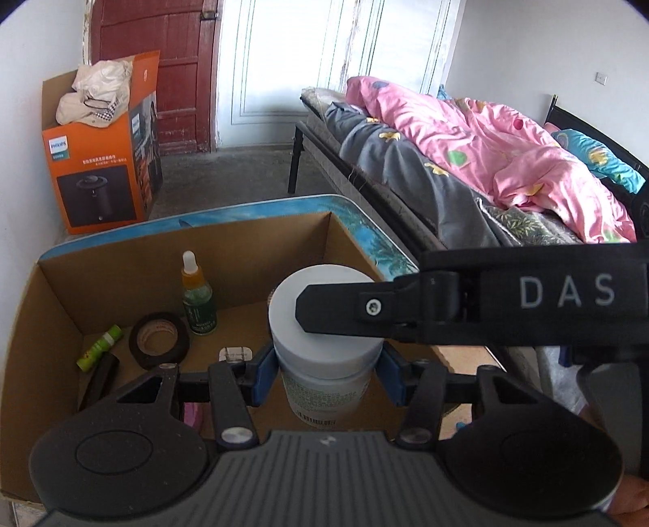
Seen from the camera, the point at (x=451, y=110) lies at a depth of 905 mm.
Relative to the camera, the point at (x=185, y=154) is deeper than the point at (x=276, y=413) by 1430 mm.
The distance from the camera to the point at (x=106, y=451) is 45 mm.
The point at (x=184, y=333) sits 277 mm from the camera.
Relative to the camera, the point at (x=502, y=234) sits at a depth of 412 mm.
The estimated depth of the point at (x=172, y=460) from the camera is 48 mm.
